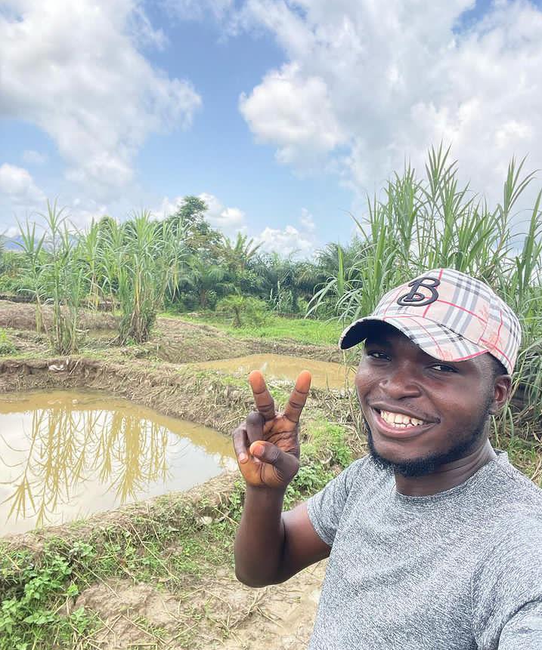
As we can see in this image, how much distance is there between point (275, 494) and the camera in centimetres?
103

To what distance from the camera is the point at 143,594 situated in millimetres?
2127

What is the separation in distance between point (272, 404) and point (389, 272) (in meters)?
2.36

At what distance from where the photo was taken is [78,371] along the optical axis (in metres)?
5.92

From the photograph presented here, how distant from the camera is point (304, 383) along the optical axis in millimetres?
1027

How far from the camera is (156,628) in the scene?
1.93 meters

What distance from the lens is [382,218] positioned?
318 cm

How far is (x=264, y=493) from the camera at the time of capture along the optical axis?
1.03 metres

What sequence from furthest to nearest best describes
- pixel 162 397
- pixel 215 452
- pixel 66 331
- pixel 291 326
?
pixel 291 326 > pixel 66 331 > pixel 162 397 > pixel 215 452

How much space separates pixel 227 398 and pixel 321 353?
17.0ft

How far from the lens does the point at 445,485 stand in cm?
85

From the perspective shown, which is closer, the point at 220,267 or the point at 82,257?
the point at 82,257

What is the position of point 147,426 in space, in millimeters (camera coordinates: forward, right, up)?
(4796, -1284, -1064)

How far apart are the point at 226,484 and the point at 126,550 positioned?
797mm

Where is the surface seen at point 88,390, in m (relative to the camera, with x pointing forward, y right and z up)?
(5.76, -2.28, -0.82)

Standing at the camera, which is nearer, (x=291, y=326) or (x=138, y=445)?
(x=138, y=445)

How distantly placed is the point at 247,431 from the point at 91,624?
59.4 inches

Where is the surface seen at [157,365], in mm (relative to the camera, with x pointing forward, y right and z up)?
(5910, -1456, -515)

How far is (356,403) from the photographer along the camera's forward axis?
382 centimetres

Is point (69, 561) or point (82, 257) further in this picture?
point (82, 257)

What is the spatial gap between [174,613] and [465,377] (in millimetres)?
1860

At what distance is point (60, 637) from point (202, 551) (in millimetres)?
820

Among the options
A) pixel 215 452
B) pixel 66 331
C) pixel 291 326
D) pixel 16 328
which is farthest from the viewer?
pixel 291 326
